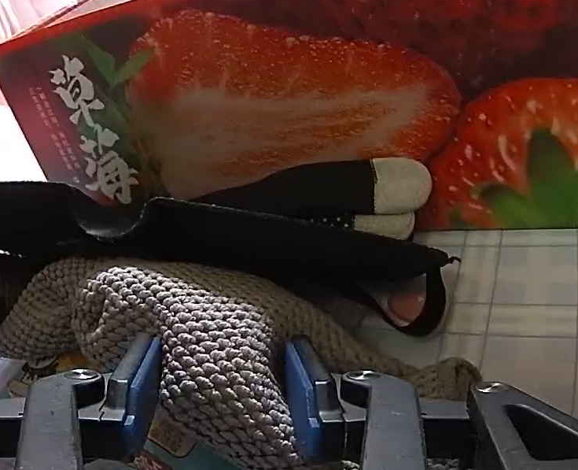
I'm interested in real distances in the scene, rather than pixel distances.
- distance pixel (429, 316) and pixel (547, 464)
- 0.151 m
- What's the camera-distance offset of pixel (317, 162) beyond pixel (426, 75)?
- 0.044 m
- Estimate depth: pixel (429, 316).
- 0.216 m
